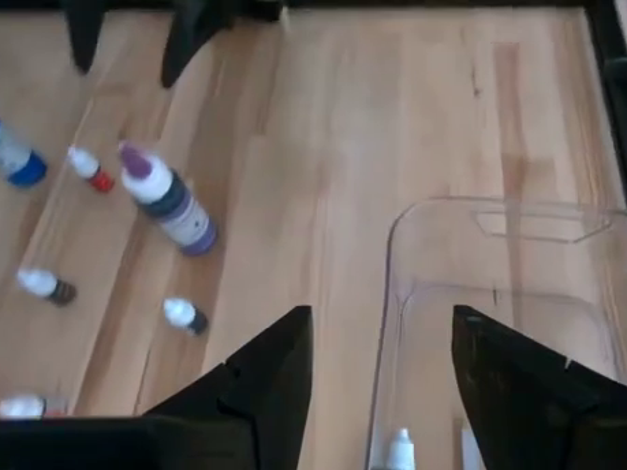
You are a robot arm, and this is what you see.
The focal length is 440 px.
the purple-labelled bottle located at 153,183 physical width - 0.032 meters
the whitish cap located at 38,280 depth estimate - 0.319 meters
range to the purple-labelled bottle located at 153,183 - 0.280 meters
